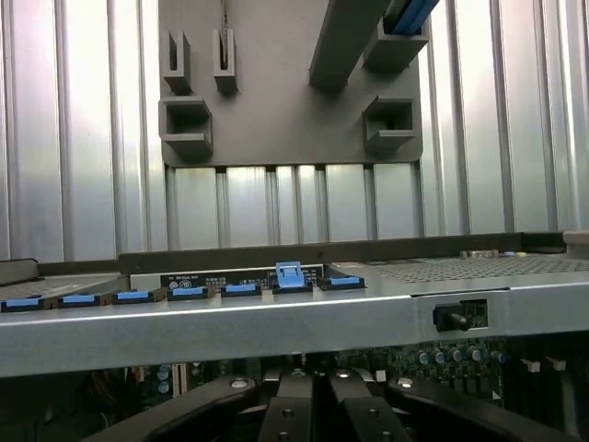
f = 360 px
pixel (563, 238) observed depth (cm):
25
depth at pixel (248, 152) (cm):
29
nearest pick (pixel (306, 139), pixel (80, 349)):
pixel (80, 349)
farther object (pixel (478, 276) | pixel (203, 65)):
pixel (203, 65)
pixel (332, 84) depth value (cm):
29
